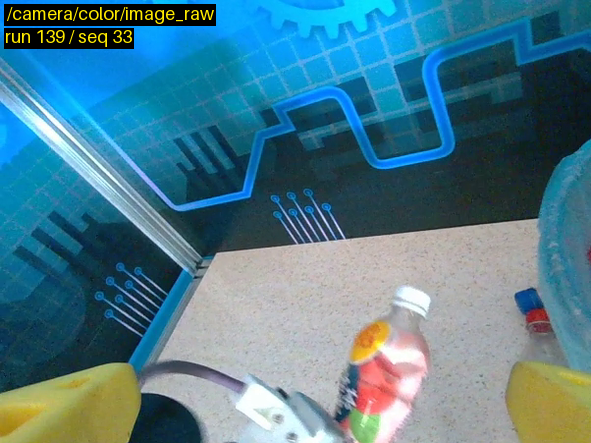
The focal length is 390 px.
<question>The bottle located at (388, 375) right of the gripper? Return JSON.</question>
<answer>{"estimate": true}</answer>
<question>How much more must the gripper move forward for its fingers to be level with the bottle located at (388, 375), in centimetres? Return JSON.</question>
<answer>{"estimate_cm": 12.8}</answer>
